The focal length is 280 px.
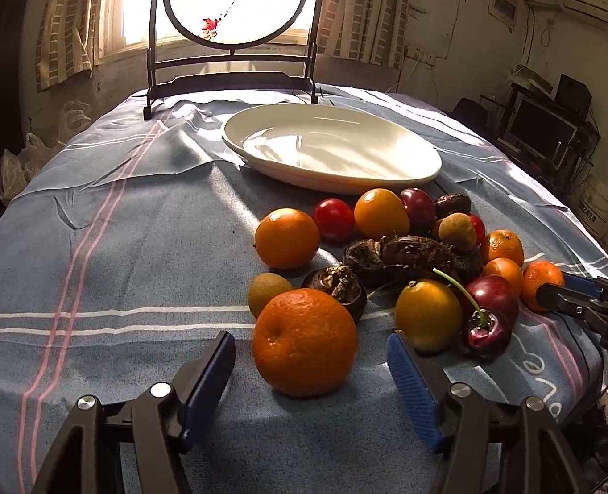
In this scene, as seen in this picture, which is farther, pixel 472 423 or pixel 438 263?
pixel 438 263

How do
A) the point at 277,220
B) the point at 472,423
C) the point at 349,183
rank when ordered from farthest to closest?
the point at 349,183, the point at 277,220, the point at 472,423

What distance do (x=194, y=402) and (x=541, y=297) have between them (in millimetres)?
221

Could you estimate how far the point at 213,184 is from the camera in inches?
9.38

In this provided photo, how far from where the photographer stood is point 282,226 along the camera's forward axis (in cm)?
15.5

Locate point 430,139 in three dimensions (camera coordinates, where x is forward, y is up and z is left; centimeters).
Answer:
(48.2, 22.2, -25.2)

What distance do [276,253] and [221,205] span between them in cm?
9.2

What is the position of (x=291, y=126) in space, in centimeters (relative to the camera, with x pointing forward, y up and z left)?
(36.1, 16.9, 1.9)

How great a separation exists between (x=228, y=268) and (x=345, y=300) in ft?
0.253

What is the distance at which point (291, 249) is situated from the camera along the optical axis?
0.509ft

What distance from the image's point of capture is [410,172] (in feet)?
0.967

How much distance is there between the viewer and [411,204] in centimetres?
19.8

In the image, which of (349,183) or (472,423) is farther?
(349,183)

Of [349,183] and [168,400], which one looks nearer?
[168,400]

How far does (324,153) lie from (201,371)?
281 mm

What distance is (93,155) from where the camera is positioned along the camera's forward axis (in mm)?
280

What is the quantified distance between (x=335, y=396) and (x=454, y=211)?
0.602ft

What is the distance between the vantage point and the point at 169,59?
88.8 cm

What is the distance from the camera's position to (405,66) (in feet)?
3.737

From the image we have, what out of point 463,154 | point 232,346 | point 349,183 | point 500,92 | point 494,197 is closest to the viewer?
point 232,346

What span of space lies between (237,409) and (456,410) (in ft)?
0.272

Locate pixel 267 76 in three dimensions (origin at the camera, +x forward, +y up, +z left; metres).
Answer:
(0.520, 0.377, 0.082)

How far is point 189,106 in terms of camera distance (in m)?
0.420
